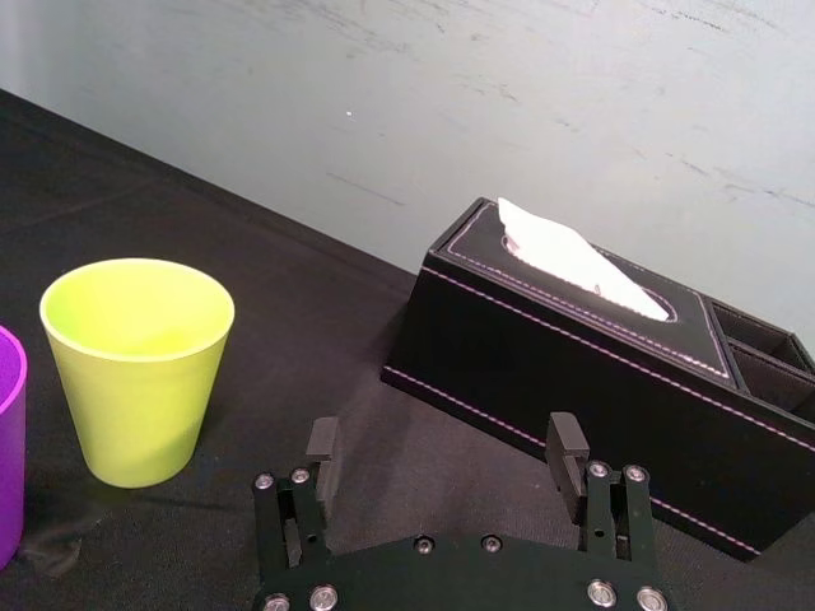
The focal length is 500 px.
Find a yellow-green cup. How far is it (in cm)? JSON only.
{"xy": [136, 327], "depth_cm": 21.5}
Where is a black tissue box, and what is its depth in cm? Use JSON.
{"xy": [701, 397], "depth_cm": 24.9}
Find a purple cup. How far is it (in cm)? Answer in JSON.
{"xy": [13, 355], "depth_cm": 15.2}
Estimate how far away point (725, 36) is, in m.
0.495
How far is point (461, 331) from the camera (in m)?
0.280
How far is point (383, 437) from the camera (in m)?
0.279
